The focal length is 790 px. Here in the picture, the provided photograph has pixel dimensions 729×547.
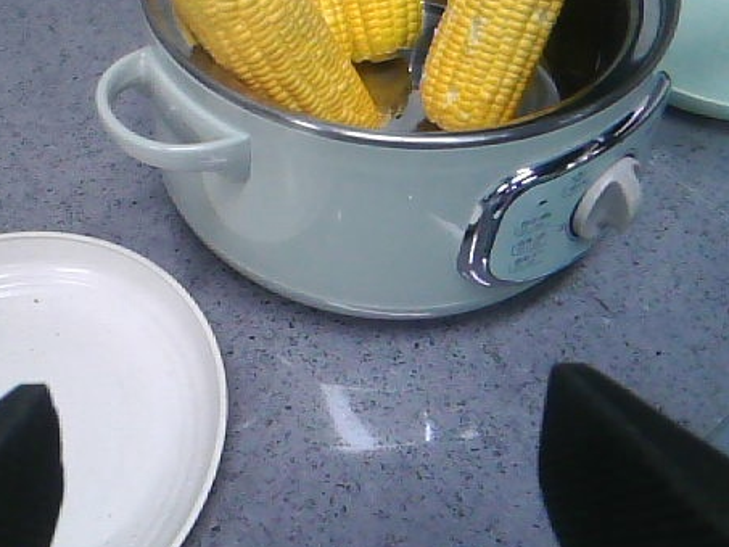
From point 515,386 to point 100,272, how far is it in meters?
0.209

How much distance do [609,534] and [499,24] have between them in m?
0.261

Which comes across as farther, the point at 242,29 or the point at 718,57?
the point at 718,57

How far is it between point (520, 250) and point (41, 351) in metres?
0.225

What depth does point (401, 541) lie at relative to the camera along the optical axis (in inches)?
13.44

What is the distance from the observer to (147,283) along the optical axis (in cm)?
38.0

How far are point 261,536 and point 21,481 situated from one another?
24.8 cm

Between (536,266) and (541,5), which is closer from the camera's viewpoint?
(541,5)

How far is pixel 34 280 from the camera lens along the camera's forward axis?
38.5cm

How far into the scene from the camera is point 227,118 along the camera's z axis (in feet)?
1.001

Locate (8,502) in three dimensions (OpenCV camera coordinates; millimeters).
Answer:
(-45, 29, 99)

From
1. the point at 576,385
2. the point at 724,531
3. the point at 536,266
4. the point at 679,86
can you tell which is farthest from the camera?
the point at 679,86

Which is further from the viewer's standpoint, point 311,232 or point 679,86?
point 679,86

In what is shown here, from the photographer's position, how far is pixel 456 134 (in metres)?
0.293

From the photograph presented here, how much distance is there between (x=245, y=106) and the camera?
298 millimetres

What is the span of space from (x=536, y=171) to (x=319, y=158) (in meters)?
0.083

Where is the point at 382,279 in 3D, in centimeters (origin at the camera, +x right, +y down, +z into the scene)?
(0.8, 0.2, 34.6)

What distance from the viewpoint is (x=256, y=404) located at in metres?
0.371

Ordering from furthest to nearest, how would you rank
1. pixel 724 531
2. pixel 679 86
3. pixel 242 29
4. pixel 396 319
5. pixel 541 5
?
pixel 679 86
pixel 396 319
pixel 541 5
pixel 242 29
pixel 724 531

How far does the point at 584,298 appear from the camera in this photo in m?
0.421

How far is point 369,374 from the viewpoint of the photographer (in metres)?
0.385

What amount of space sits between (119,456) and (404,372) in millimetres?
136

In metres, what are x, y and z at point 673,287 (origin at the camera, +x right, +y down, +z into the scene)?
(0.159, 0.006, 0.430)
